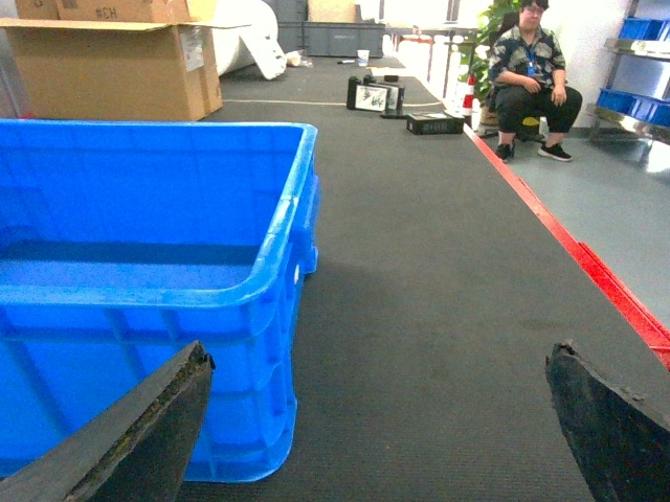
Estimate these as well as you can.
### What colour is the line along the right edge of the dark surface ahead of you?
Red

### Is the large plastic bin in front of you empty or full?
The part of the bin you can see inside looks empty.

### Estimate depth: the box seen at (148, 346). Give it in cm.
22.4

### Distance of the spot at (21, 35) from the lens (cm)?
105.8

### From the camera's point of view, is the spot at (325, 333) or the spot at (83, 214) farther away?
spot at (83, 214)

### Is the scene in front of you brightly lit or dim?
The scene is brightly and fairly evenly lit.

